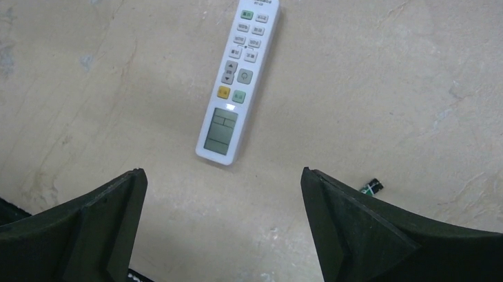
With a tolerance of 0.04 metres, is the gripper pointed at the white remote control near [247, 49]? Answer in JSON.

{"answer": true}

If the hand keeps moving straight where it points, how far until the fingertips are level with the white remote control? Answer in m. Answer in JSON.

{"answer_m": 0.136}

